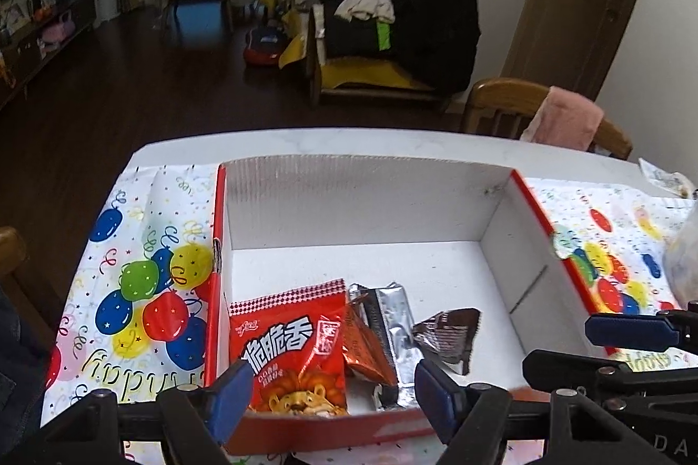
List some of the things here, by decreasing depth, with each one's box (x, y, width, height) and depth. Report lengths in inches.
1. wooden chair: [459, 78, 174, 82], 30.5 in
2. pink towel: [520, 87, 84, 64], 29.9 in
3. white cardboard box: [208, 156, 395, 297], 16.6 in
4. silver foil snack packet: [348, 283, 75, 125], 13.3 in
5. brown snack packet: [412, 308, 69, 68], 12.3 in
6. brown snack packet: [342, 304, 56, 91], 11.0 in
7. red snack bag: [229, 280, 118, 137], 9.9 in

